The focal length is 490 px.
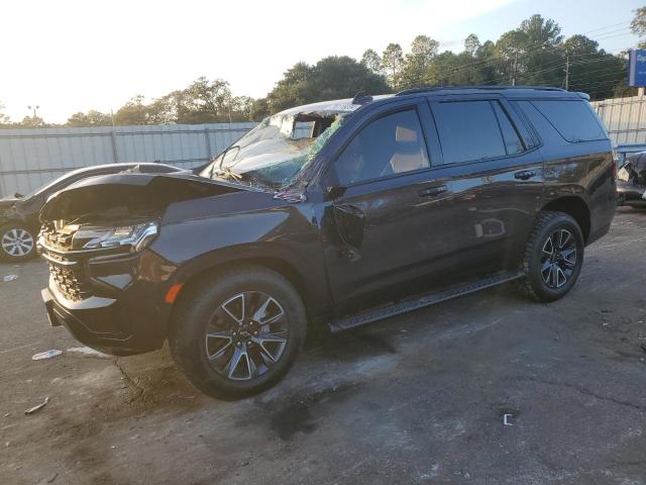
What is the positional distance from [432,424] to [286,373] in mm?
1010

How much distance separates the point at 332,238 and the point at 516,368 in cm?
158

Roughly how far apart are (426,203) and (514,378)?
1333 mm

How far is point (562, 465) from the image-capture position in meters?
2.41

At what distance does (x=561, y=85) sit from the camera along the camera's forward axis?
236 ft

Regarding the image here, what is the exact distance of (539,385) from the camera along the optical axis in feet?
10.4

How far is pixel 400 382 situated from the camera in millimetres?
3289

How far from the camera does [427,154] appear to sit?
3646mm

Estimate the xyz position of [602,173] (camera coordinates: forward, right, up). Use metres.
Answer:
(4.72, 2.69, 0.67)

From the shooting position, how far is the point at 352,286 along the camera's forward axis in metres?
3.37

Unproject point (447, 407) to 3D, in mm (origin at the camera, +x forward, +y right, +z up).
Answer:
(2963, 754, -999)

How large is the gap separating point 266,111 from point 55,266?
5997 centimetres

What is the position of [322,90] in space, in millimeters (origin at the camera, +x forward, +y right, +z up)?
(58781, -61, 18235)

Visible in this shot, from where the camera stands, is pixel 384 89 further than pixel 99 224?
Yes

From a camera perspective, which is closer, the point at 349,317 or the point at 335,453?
the point at 335,453

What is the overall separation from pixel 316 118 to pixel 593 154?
271cm

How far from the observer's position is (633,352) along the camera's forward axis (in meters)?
3.58

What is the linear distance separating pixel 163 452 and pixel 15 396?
142 centimetres

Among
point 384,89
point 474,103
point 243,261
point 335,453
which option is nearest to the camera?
point 335,453

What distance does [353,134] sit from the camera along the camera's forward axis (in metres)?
3.36

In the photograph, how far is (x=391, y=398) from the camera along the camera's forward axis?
309cm

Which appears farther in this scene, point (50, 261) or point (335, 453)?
point (50, 261)

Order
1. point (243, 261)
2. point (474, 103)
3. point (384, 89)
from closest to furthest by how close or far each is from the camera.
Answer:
point (243, 261)
point (474, 103)
point (384, 89)
